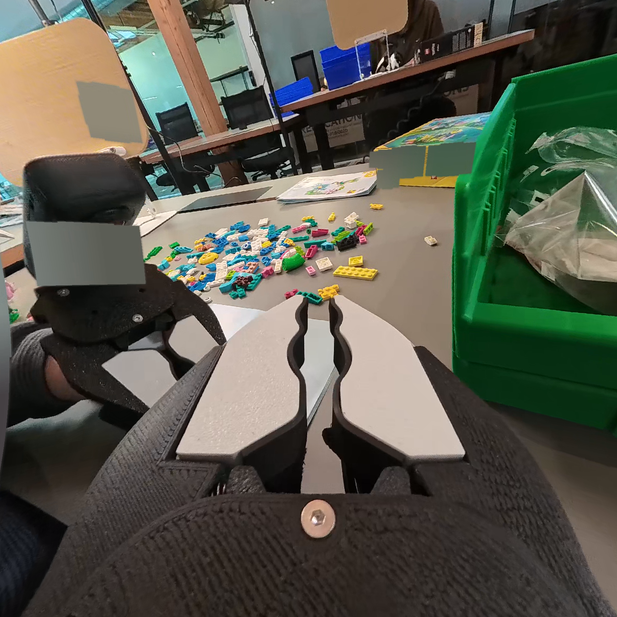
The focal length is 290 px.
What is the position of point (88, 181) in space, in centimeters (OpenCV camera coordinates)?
(-9.7, -5.6, 13.6)

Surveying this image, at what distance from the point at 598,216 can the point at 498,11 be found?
8.950ft

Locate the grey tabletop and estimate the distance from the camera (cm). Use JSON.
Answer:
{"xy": [406, 269], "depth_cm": 30.1}

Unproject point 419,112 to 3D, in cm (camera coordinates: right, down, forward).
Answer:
(57.6, -99.8, 150.5)

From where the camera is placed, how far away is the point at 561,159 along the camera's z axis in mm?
172

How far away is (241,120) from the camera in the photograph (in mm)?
3037

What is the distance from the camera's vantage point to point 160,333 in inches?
8.58

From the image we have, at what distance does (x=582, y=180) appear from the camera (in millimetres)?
136

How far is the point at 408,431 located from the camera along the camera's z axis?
0.066m

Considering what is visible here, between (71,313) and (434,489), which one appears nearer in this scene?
(434,489)

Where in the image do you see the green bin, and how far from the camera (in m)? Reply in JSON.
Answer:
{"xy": [537, 326], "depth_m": 0.107}

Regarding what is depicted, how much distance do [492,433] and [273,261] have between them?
1.146 feet

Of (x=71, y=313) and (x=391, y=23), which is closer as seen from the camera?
(x=71, y=313)

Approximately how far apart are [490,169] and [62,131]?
0.835m

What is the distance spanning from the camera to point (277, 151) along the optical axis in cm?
278.4

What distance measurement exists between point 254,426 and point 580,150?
0.227 meters

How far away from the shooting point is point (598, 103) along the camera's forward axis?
0.812 ft

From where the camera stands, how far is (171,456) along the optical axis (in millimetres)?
63

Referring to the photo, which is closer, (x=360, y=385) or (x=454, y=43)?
(x=360, y=385)
